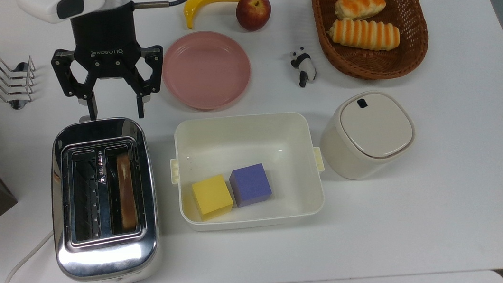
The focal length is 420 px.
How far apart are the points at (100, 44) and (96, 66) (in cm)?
4.6
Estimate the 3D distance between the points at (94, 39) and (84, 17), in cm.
2.7
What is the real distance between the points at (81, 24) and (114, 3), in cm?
4.9
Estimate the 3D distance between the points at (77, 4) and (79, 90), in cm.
15.5
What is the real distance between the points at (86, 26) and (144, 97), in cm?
13.6
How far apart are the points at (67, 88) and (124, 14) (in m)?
0.137
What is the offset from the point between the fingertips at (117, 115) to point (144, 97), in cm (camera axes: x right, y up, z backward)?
4.1, 2.5, 2.3
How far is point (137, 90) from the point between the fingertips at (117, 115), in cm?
6.0
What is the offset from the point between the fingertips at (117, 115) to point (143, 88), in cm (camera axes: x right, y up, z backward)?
4.1, 3.6, 3.7
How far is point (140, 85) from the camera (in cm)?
56.3
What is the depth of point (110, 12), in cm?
48.3
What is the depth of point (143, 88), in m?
0.567
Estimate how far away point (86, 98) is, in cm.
56.9
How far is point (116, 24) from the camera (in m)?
0.486
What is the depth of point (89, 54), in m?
0.530
